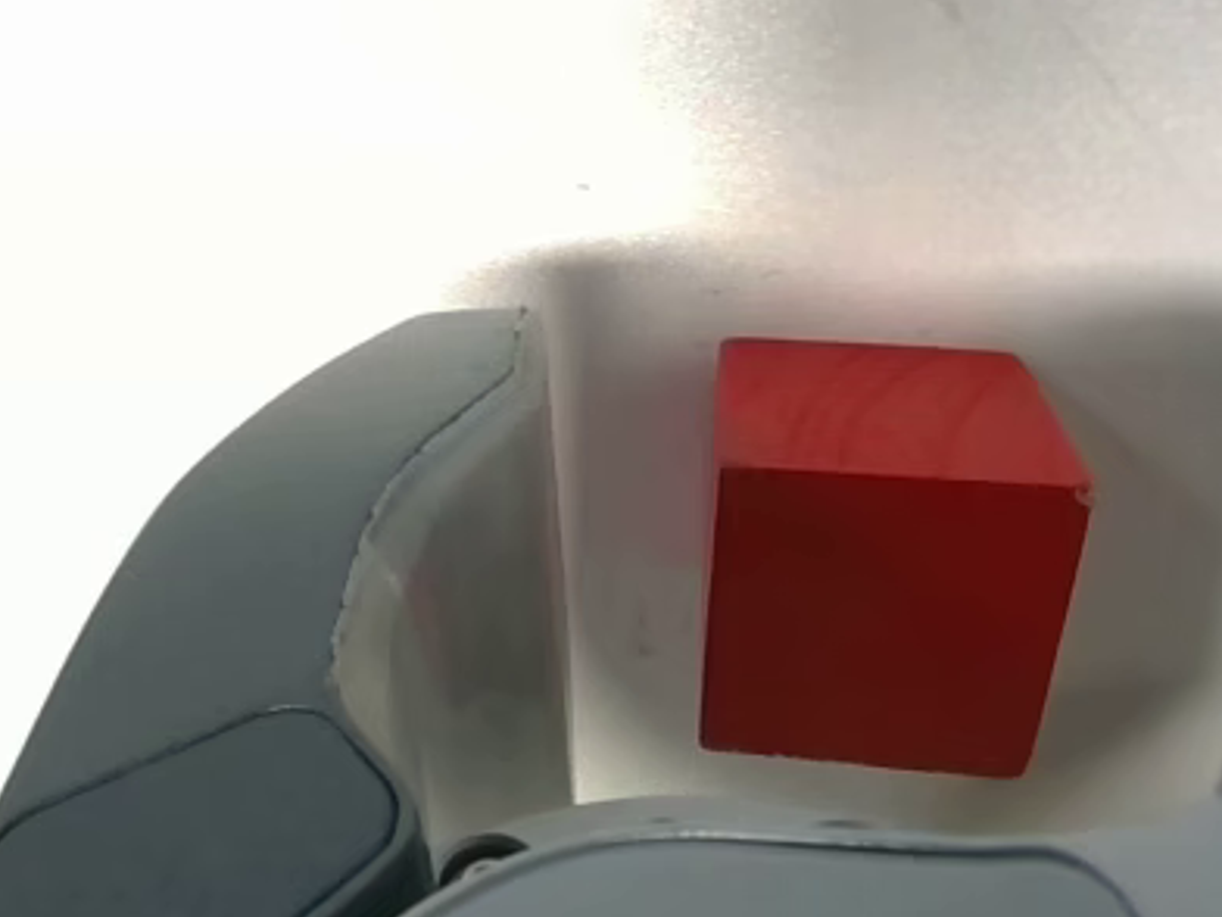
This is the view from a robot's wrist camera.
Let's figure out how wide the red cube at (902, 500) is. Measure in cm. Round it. 4 centimeters
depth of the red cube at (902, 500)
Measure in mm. 132 millimeters
